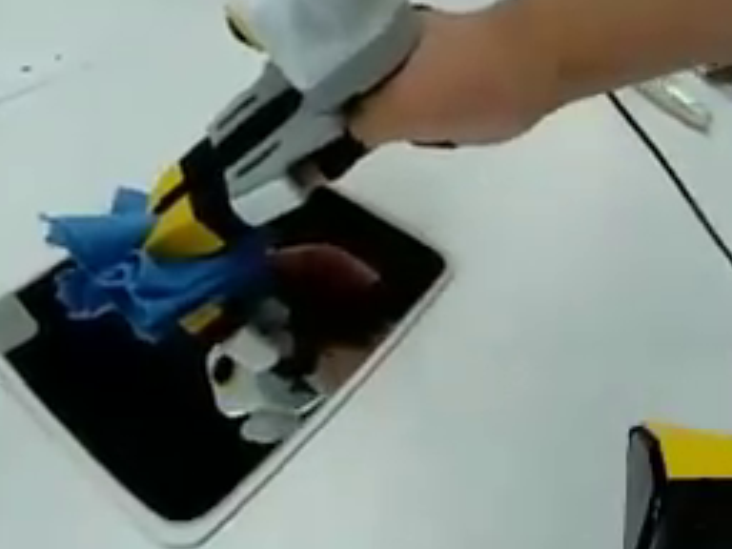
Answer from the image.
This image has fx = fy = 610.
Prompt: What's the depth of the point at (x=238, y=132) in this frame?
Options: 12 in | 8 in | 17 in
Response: 12 in

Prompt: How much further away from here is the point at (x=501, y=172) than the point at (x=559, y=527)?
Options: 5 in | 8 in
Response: 8 in

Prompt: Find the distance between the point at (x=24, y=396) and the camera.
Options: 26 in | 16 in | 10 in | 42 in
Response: 10 in

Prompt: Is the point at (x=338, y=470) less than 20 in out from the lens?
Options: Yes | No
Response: Yes

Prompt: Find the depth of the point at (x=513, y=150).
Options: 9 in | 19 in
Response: 19 in

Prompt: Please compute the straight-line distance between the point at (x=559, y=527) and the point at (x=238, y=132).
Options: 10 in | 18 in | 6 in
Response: 10 in

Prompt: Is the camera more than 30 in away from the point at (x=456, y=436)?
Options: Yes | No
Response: No

